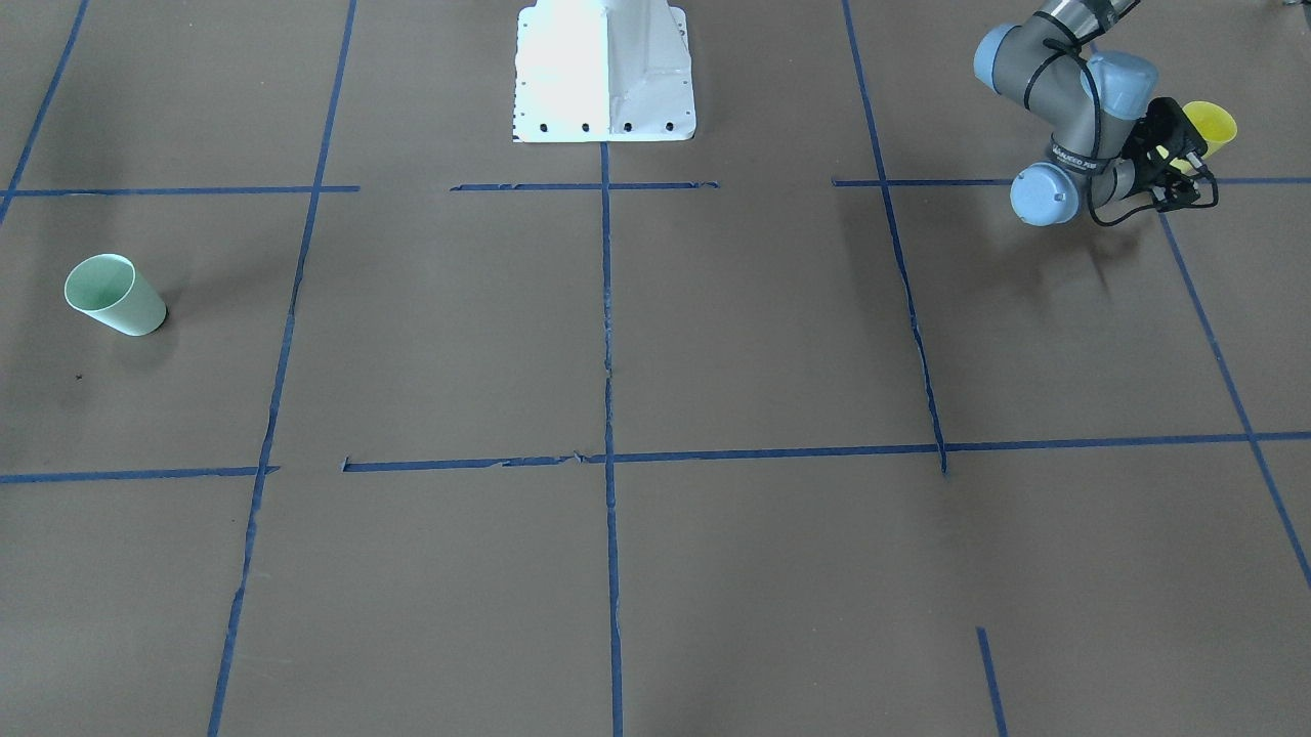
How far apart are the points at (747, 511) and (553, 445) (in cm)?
24.0
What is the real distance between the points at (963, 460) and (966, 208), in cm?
38.5
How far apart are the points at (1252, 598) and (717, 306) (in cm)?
70.0
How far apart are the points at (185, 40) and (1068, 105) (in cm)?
123.1
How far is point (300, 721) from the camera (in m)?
0.713
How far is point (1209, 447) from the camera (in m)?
0.881
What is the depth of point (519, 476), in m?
0.819
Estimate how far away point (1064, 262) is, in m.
0.976
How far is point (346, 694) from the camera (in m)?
0.722
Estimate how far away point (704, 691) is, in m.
0.739
